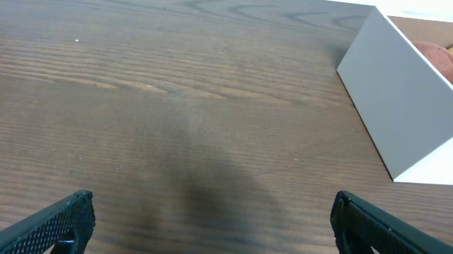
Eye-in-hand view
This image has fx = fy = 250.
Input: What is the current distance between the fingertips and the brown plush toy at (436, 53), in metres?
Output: 0.299 m.
